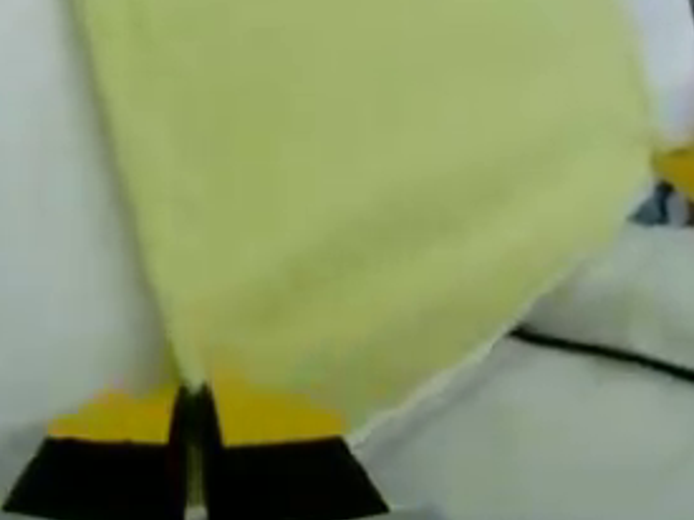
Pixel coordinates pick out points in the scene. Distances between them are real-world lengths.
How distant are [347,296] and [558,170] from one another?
5.55 inches

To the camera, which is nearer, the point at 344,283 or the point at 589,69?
the point at 344,283

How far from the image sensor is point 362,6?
15.6cm

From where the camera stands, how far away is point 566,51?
248 mm

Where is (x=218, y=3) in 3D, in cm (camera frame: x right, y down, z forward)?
(-3.1, -6.6, 12.4)

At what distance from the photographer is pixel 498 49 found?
208 mm

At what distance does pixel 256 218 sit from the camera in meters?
0.137

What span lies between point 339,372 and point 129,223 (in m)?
0.078

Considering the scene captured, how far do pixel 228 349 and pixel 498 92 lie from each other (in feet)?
0.484

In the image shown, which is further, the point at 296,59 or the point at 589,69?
the point at 589,69

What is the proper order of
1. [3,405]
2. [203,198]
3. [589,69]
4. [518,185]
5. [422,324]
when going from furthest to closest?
[589,69]
[518,185]
[422,324]
[203,198]
[3,405]

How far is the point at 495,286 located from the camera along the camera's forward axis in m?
0.210

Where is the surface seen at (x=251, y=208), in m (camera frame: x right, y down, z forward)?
(-0.024, -0.013, 0.135)

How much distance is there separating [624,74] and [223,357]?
30.7cm

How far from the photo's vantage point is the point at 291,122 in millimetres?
141

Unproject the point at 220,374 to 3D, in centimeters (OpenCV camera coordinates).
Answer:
(-3.1, 3.0, 13.4)

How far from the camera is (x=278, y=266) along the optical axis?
142 millimetres

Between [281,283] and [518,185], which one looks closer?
[281,283]

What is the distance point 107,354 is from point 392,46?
12.6 cm

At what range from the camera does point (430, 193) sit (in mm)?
179

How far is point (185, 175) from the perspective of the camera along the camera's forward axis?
123 millimetres

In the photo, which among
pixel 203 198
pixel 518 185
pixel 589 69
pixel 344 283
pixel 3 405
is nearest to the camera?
pixel 3 405

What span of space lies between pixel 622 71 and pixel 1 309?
0.349m
